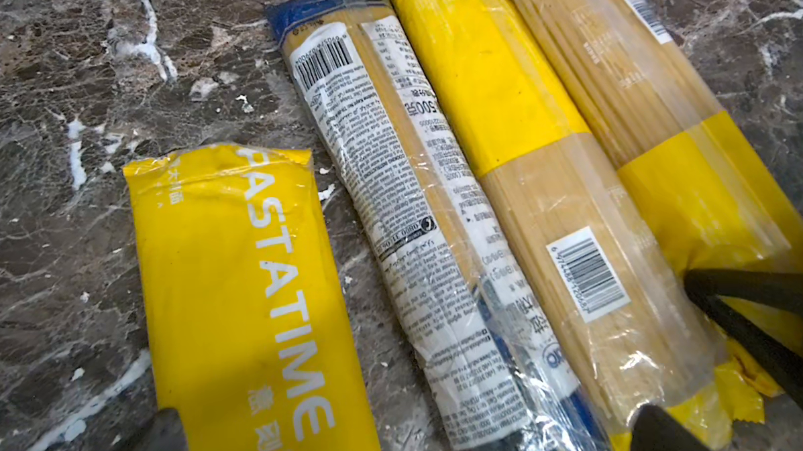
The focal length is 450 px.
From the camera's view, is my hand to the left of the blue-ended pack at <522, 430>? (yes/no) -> yes
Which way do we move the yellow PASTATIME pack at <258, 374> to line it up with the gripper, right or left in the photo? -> right
